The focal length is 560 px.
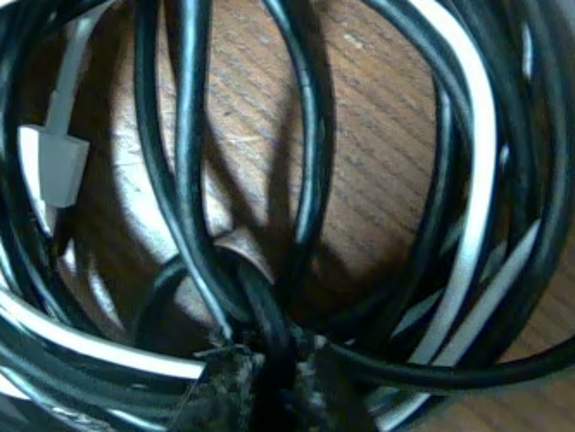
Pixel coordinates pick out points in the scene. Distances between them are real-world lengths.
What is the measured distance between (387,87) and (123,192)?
2.22 inches

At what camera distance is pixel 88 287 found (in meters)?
0.115

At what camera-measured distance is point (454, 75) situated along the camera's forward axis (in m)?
0.095

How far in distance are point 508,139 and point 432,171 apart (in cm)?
1.5

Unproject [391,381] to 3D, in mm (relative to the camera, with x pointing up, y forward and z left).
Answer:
(-26, 91, -16)

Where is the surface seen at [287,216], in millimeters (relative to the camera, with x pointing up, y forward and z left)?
(0, 111, 0)

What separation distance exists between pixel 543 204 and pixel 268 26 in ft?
0.194

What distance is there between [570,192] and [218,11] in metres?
0.071

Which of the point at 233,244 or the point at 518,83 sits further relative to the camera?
the point at 233,244

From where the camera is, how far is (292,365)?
88 millimetres

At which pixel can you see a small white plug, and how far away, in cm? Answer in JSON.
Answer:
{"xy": [50, 161], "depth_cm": 10.4}

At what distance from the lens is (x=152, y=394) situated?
0.094m

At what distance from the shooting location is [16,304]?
93mm

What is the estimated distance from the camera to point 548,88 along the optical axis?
91 mm

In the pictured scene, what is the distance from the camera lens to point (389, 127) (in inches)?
4.25

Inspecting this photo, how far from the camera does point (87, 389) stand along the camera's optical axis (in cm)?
9.4
